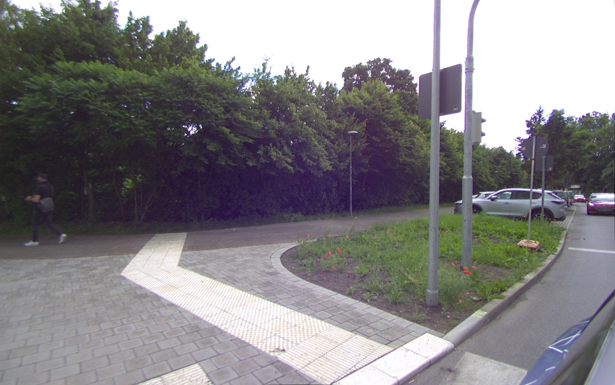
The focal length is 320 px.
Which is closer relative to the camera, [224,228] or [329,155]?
[224,228]

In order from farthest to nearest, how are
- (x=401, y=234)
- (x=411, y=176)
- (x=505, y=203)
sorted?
(x=411, y=176) → (x=505, y=203) → (x=401, y=234)

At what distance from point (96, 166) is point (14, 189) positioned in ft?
10.1

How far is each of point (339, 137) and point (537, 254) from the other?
9942 millimetres

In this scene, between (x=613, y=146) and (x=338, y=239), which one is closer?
(x=338, y=239)

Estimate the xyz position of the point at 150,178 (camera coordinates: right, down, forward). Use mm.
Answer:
(-5456, -348, 11323)

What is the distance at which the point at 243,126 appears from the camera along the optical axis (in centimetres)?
1121

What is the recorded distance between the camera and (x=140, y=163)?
36.3 feet

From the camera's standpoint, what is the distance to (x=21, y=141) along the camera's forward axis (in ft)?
33.0

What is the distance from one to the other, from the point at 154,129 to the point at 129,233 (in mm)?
3143

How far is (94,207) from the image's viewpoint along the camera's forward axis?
12.0m

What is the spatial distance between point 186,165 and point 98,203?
6.16 m

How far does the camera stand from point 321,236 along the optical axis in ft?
27.9

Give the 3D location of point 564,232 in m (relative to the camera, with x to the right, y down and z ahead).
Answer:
(9.14, 1.46, 11.13)

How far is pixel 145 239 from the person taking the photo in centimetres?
846

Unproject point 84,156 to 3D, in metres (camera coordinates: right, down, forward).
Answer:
(-8.62, -1.23, 12.49)

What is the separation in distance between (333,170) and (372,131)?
3860 millimetres

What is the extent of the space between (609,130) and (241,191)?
86.7 metres

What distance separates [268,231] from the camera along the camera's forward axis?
9.73 metres

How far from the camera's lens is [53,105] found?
8260 mm

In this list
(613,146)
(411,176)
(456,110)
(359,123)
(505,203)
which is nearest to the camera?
(456,110)

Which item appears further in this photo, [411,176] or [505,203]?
[411,176]

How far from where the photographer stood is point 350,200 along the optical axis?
19.7 m
